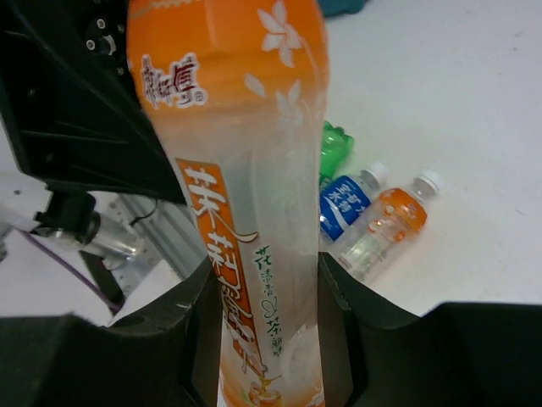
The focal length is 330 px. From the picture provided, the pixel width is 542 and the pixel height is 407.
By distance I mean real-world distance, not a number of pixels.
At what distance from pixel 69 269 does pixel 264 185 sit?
0.68m

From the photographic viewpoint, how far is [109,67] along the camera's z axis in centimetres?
13.6

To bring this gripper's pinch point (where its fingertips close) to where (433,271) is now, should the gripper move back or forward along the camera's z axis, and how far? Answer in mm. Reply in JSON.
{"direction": "forward", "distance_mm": 235}

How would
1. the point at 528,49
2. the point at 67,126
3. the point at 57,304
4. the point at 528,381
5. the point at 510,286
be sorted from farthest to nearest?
the point at 57,304, the point at 528,49, the point at 510,286, the point at 67,126, the point at 528,381

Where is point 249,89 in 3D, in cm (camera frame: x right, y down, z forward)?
(-0.6, -2.7, 7.8)

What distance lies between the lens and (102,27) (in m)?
0.13

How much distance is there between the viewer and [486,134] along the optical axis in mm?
427

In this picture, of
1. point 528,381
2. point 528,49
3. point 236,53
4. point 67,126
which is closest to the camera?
point 528,381

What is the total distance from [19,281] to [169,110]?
31.81 inches

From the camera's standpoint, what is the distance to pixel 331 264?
122 millimetres

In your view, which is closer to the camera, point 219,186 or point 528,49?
point 219,186

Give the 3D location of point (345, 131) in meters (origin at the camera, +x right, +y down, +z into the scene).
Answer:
(0.110, -0.115, 0.516)

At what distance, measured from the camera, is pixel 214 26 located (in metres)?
0.07

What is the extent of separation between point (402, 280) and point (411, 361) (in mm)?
378

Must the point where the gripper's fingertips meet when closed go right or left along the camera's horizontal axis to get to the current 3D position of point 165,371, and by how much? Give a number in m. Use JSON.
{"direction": "left", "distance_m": 0.017}

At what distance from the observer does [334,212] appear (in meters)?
0.40

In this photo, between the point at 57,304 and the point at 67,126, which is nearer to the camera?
the point at 67,126

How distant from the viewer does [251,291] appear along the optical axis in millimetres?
109

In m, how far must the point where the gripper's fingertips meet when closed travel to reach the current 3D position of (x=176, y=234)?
0.46

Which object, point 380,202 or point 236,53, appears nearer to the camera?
point 236,53

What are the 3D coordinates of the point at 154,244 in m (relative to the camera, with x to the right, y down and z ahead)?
(-0.212, 0.068, 0.585)

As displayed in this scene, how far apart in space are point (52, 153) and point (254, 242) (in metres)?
0.12

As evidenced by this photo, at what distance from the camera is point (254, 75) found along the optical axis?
77 millimetres

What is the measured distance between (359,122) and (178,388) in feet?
1.64

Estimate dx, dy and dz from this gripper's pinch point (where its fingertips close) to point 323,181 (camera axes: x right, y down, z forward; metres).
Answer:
(0.066, -0.055, 0.299)

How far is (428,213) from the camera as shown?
0.41 metres

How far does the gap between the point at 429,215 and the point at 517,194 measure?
9.8cm
